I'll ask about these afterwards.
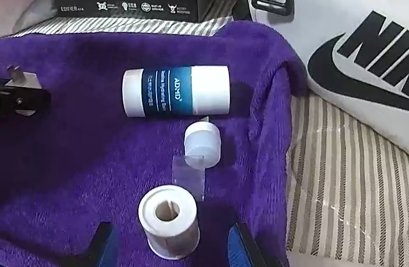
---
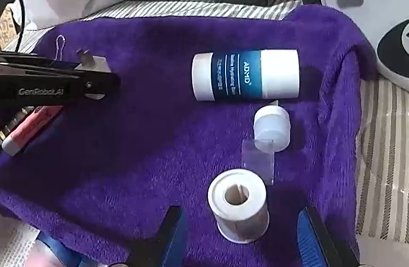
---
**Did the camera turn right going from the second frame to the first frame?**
yes

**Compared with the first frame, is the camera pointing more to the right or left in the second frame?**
left

